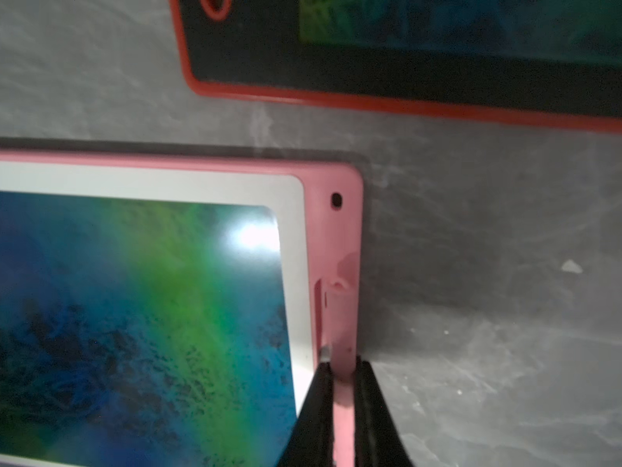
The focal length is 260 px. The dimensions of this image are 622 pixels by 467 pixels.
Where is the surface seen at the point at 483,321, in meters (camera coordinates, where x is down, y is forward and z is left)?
(0.028, 0.087, -0.060)

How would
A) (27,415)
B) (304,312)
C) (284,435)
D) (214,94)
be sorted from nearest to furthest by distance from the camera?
(214,94), (304,312), (284,435), (27,415)

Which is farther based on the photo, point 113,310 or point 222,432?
point 222,432

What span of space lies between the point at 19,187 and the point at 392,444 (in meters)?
0.126

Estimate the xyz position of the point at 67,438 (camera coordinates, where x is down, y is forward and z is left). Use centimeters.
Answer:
(10.9, 16.0, 13.8)

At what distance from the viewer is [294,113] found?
69 mm

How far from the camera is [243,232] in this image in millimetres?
82

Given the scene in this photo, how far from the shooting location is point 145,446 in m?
0.152

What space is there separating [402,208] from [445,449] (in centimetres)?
11.5

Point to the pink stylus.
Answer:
(339,323)

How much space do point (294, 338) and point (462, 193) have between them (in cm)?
7.3

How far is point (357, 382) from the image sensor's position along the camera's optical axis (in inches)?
3.27

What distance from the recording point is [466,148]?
0.214ft

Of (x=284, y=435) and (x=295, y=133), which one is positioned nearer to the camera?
(x=295, y=133)

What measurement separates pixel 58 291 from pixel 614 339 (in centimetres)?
19.9

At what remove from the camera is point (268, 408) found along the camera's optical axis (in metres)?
0.120

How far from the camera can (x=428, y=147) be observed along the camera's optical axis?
0.220 feet

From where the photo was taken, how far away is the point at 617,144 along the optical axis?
2.33 inches
